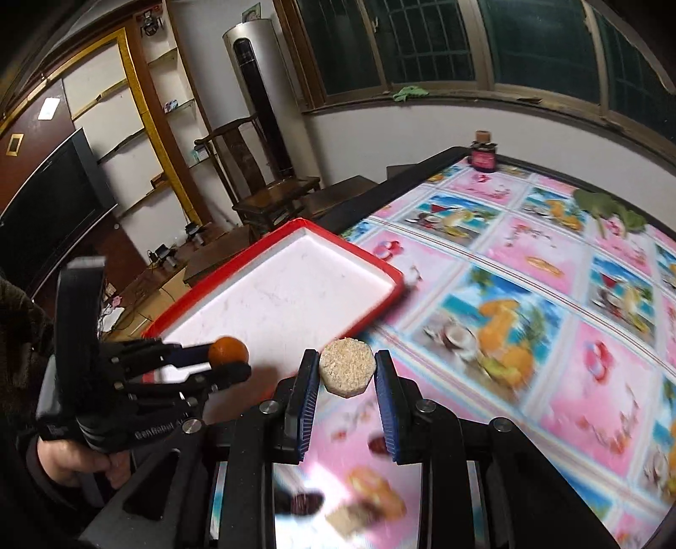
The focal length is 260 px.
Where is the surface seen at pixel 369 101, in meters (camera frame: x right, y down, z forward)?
(0.152, -1.181, 1.308)

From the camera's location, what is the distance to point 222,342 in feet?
0.67

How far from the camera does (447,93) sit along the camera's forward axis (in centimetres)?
98.5

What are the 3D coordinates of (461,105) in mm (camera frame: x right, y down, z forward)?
(581, -922, 954)

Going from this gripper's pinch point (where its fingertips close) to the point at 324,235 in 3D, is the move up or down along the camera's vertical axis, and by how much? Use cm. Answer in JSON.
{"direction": "up", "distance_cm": 11.1}

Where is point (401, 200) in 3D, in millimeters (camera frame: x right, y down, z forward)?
(100, -159, 435)

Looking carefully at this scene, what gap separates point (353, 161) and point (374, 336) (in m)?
1.81

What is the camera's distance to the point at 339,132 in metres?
1.65

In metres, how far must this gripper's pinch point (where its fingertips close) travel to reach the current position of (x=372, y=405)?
0.10

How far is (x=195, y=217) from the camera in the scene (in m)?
1.70

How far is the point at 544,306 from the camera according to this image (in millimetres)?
216

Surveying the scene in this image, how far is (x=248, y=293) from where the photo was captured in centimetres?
33.0

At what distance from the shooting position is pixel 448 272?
288mm

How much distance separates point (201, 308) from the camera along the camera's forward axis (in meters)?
0.33

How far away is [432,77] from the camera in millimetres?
1089

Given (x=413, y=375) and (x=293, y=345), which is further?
(x=293, y=345)

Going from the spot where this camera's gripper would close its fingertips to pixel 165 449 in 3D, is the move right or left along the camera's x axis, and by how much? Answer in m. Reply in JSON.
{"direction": "left", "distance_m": 0.053}

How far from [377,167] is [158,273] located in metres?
1.71

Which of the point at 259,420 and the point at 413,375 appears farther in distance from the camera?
the point at 413,375

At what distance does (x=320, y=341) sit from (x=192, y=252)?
5.380 ft

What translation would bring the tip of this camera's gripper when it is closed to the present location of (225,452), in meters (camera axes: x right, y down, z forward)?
(-0.037, 0.013, -0.068)

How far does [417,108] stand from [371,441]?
1.53m

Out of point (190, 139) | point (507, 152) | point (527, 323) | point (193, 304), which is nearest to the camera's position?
point (527, 323)

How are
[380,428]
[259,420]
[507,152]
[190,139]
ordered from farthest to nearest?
[190,139]
[507,152]
[380,428]
[259,420]

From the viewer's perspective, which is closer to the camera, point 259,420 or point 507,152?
point 259,420

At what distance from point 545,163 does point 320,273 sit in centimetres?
122.3

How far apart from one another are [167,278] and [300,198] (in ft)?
3.27
